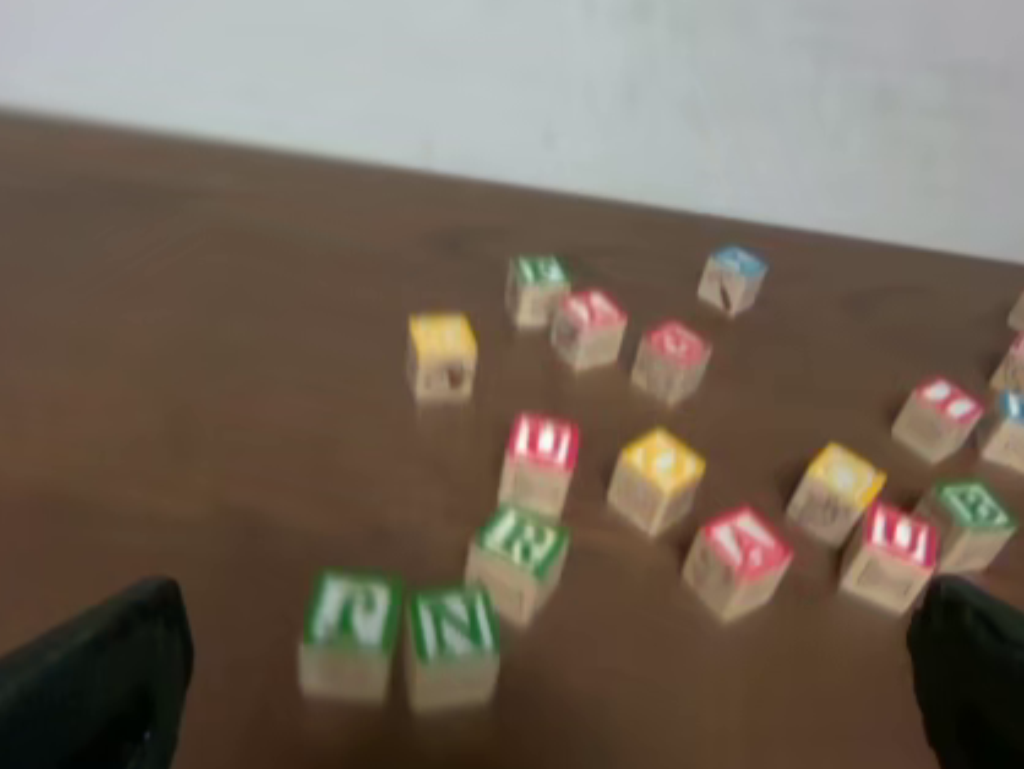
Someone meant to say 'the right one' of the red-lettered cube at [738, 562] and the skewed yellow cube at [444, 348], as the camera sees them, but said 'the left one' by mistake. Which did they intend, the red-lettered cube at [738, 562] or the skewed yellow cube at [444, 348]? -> The red-lettered cube
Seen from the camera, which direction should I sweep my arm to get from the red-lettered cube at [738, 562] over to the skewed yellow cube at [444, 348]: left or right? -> Left
